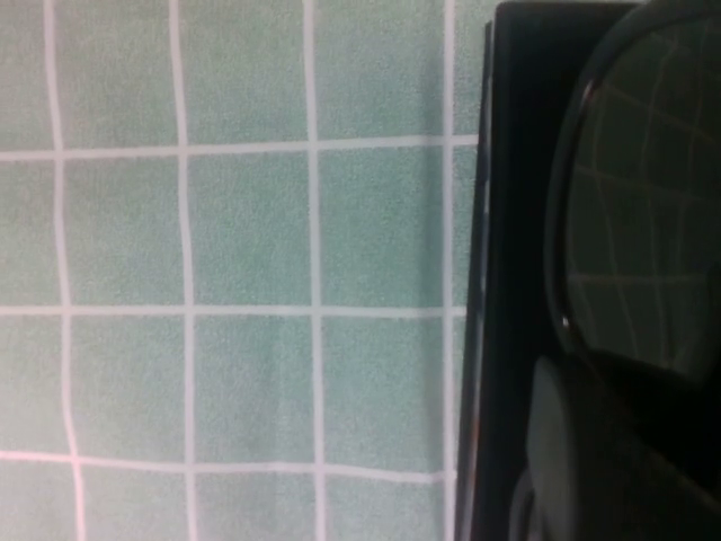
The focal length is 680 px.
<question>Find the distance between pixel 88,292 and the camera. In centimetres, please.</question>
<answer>21.6 cm</answer>
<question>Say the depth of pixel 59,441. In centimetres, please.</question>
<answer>22.3 cm</answer>
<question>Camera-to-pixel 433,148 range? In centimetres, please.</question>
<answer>19.6 cm</answer>
